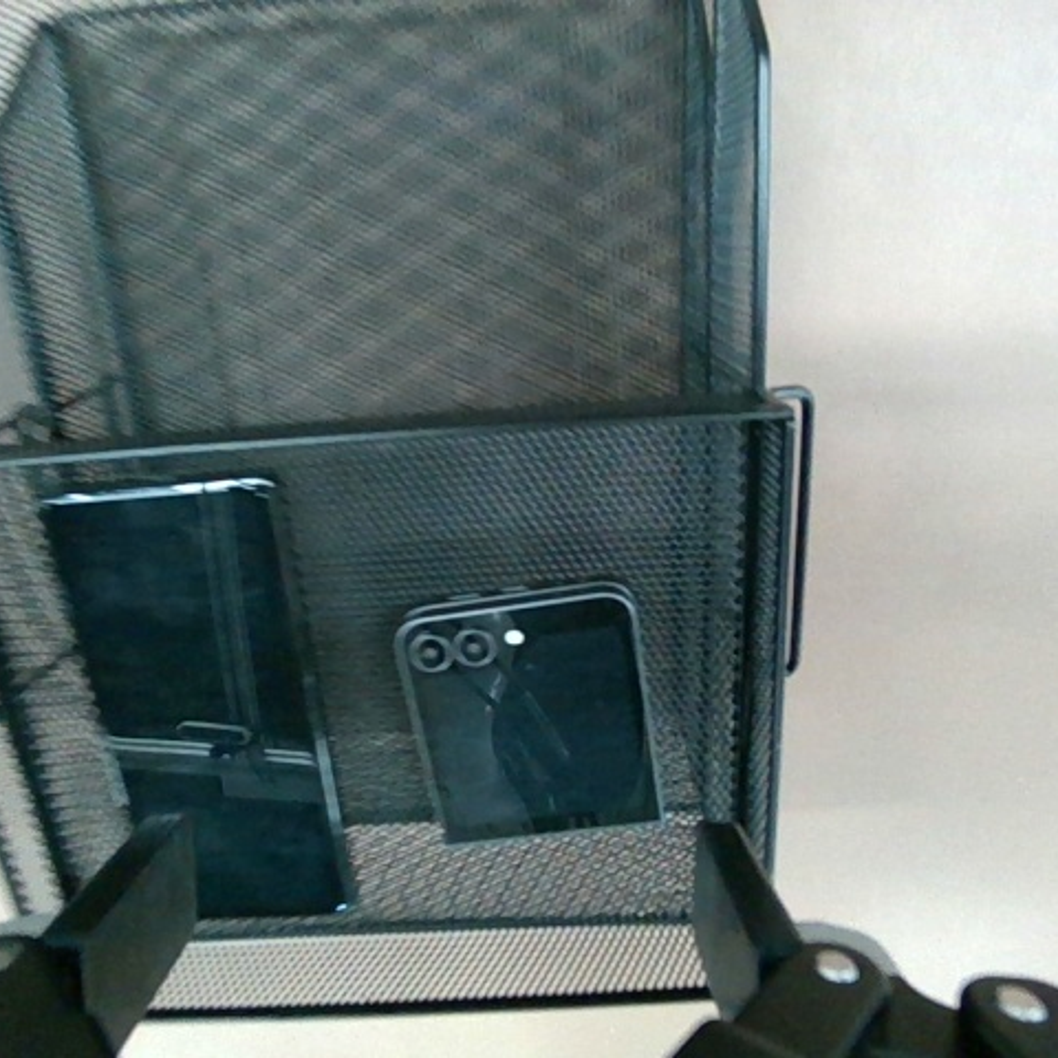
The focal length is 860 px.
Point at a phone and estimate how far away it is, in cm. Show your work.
Position in the image: (525, 682)
Edge pixels: (416, 727), (643, 698)
Apparent size = √((643 − 416)² + (727 − 698)²) = 229 px
Physical size ≈ 7.3 cm
Depth = focal length × physical size / apparent size = 860 × 7.3 / 229 = 27.4 cm
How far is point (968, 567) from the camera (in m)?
0.392
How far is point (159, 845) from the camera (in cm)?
13.6
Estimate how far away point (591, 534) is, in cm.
25.5
